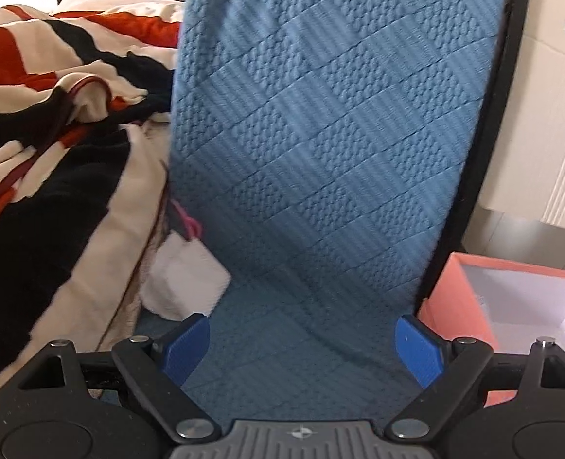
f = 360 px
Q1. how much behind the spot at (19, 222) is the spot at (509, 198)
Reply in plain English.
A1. The depth offset of the spot at (509, 198) relative to the spot at (19, 222) is 161 mm.

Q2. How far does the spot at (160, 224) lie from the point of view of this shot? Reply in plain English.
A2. The range from the camera to the spot at (160, 224) is 437 mm.

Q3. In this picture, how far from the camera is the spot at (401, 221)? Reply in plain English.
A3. The scene depth at the spot at (401, 221) is 446 mm.

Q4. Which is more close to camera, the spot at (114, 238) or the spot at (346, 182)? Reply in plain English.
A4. Looking at the spot at (114, 238) and the spot at (346, 182), what sits nearer the lens is the spot at (114, 238).

